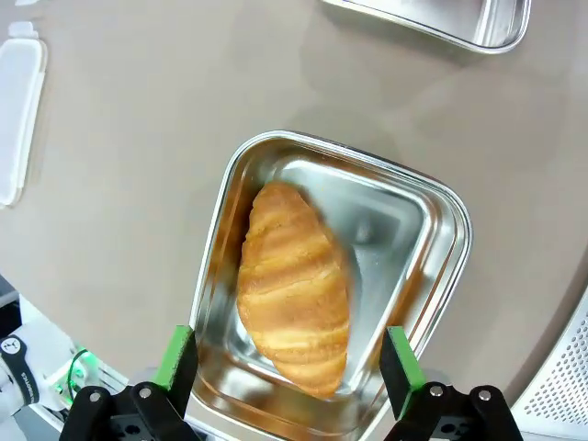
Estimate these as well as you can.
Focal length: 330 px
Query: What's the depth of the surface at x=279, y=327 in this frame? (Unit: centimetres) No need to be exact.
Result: About 18 cm.
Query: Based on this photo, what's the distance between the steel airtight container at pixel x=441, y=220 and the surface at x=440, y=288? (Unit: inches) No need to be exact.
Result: It comes to 2 in.
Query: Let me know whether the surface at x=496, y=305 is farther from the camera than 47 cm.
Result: No.
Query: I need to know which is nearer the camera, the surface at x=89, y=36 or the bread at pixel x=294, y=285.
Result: Going with the bread at pixel x=294, y=285.
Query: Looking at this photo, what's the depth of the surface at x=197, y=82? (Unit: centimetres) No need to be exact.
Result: The depth is 21 cm.
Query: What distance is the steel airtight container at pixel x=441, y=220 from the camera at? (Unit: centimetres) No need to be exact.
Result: About 19 cm.
